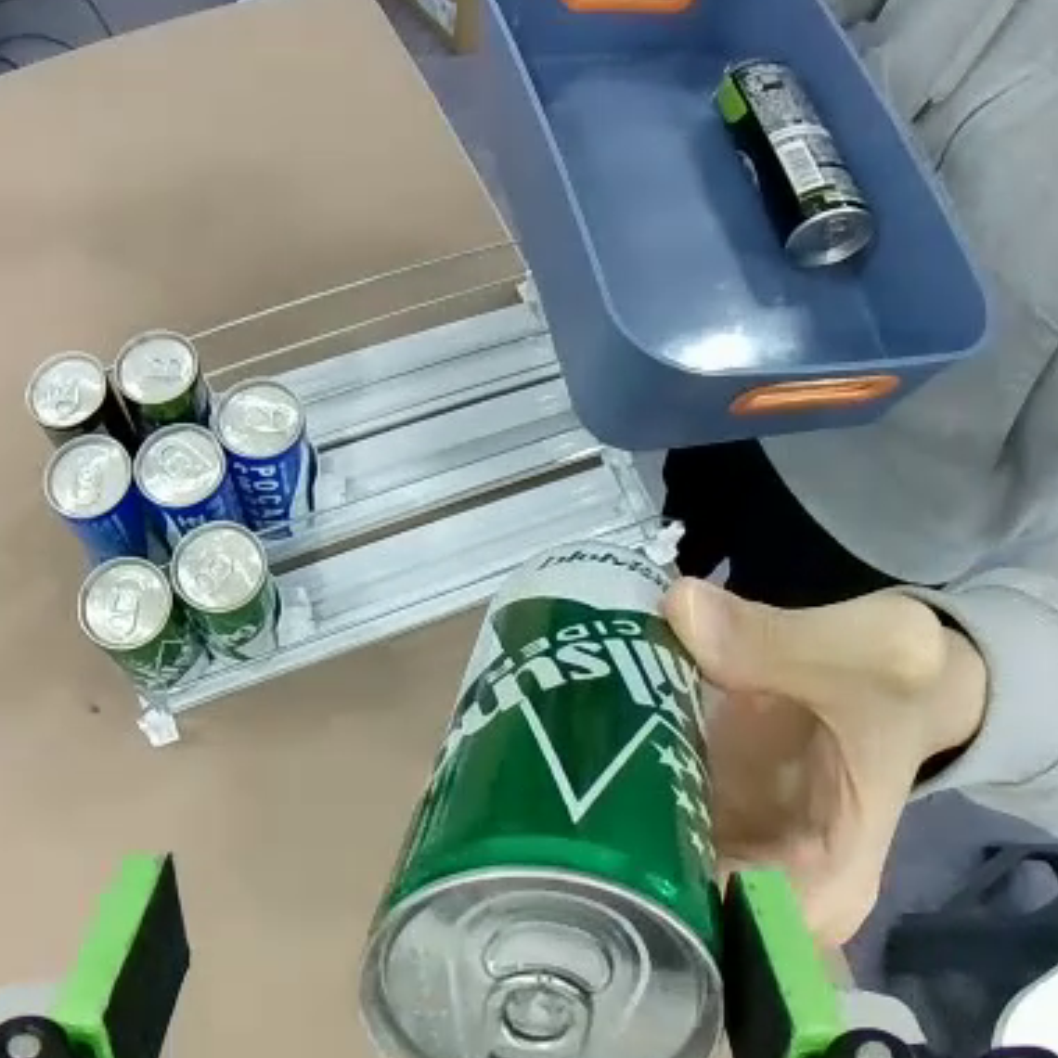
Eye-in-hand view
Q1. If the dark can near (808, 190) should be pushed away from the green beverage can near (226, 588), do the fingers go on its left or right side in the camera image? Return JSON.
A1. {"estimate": "left"}

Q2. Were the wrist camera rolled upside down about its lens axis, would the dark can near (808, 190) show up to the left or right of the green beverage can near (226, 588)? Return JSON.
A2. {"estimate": "left"}

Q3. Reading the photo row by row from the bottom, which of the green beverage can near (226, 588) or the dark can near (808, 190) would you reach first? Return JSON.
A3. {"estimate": "the green beverage can"}

